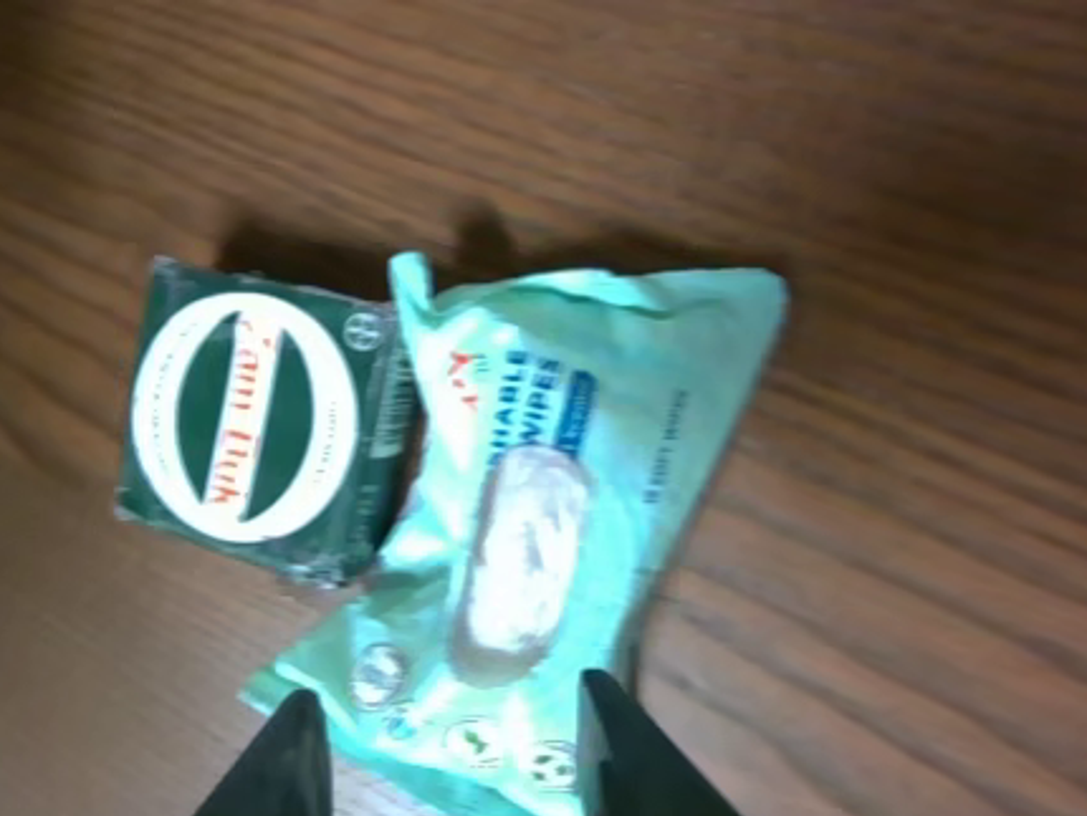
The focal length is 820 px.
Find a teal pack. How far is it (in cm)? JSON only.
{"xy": [585, 367], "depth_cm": 15.1}
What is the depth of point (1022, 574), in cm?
15.6
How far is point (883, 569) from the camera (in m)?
0.164
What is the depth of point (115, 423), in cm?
22.5
